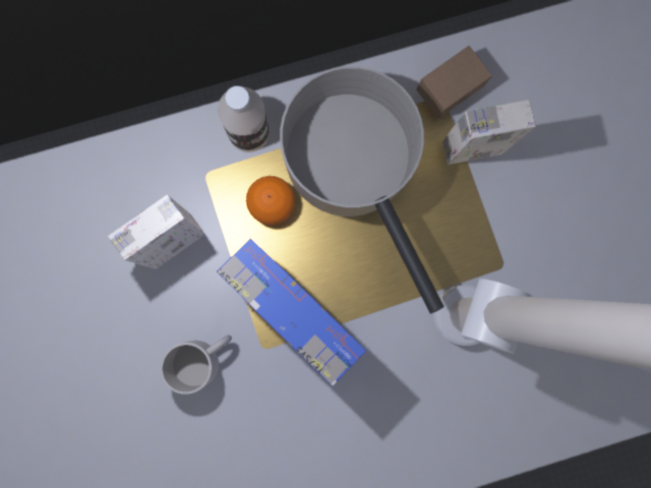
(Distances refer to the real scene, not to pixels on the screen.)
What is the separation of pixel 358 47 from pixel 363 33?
6.8 cm

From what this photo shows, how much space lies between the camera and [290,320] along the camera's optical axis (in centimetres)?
90.3

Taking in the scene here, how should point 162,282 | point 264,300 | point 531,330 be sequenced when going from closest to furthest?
1. point 531,330
2. point 264,300
3. point 162,282

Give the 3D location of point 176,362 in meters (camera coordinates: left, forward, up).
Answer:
(0.222, 1.057, -0.177)

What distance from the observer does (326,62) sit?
5.923ft

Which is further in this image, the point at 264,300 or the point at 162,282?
the point at 162,282

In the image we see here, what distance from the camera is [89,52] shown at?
1406 millimetres

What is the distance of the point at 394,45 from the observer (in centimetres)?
181.4

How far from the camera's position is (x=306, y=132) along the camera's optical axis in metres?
1.095

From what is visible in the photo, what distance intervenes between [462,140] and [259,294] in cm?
35.1

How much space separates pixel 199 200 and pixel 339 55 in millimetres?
864

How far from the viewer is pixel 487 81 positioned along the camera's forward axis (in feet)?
3.569

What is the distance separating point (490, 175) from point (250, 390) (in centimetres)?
49.3

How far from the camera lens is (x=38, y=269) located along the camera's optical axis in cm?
107.0

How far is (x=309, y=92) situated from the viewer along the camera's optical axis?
3.377ft

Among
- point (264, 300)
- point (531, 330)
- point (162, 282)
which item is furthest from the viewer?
point (162, 282)

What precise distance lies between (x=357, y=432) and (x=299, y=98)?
49.9 centimetres

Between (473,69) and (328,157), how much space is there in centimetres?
25.4

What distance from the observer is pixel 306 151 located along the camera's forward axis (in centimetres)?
109.2

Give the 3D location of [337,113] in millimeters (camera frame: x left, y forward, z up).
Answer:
(-18, 1099, 203)

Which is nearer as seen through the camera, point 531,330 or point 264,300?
point 531,330

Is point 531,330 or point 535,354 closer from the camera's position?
point 531,330

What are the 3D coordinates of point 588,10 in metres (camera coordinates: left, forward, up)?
(-0.418, 1.128, 0.371)
